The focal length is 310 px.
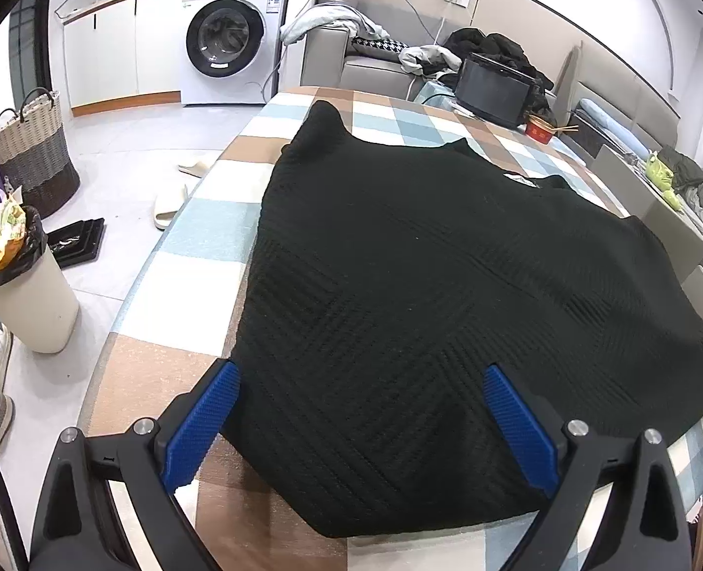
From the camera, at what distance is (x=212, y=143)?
1190mm

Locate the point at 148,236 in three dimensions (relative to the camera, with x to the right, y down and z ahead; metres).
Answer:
(-0.617, -0.144, 0.783)

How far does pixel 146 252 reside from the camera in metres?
0.74

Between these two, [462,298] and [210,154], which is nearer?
[462,298]

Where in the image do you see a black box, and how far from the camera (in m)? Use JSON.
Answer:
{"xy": [494, 92], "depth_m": 0.773}

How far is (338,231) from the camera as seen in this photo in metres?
0.18

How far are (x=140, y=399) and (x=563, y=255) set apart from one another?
31.4 centimetres

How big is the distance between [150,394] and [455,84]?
4.752ft

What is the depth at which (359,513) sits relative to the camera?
0.09m

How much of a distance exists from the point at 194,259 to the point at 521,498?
0.22 metres

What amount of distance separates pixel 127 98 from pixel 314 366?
7.650ft

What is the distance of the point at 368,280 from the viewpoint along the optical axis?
0.16m

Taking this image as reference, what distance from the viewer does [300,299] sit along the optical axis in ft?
0.48

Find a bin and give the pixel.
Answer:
(16, 281)

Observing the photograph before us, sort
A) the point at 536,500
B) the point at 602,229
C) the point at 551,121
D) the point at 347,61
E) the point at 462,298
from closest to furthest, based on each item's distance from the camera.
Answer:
the point at 536,500
the point at 462,298
the point at 602,229
the point at 551,121
the point at 347,61

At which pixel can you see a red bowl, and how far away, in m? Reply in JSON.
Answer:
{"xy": [541, 129], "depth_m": 0.814}

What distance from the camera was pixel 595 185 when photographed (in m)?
0.45

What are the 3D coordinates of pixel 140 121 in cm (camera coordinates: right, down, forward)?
(-124.8, -94.9, 129.7)

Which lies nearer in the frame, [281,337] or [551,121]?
[281,337]

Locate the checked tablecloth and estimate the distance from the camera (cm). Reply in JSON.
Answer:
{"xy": [205, 221], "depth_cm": 20.4}

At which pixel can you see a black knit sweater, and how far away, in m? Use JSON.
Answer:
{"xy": [434, 311], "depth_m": 0.157}

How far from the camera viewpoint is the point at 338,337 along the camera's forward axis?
5.43 inches
